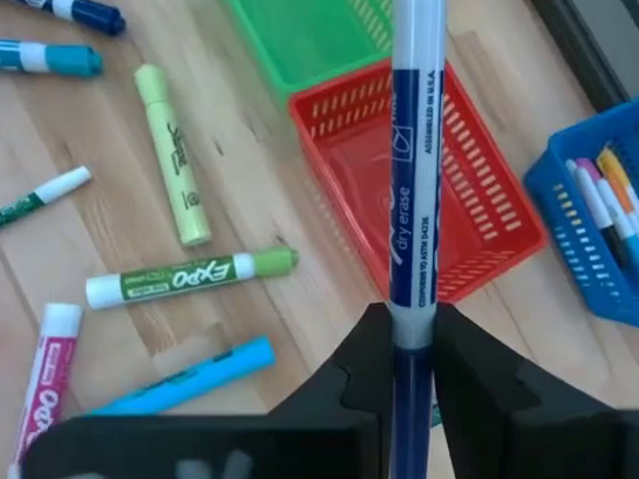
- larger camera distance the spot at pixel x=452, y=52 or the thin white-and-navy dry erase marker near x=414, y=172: the spot at pixel x=452, y=52
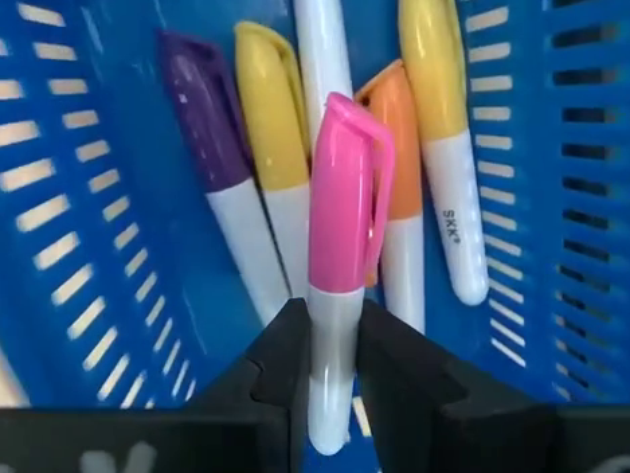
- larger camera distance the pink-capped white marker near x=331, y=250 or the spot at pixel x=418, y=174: the spot at pixel x=418, y=174
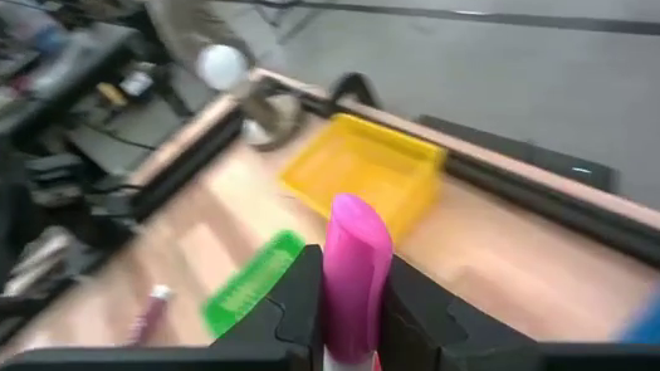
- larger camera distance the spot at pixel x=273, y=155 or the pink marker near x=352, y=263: the spot at pixel x=273, y=155
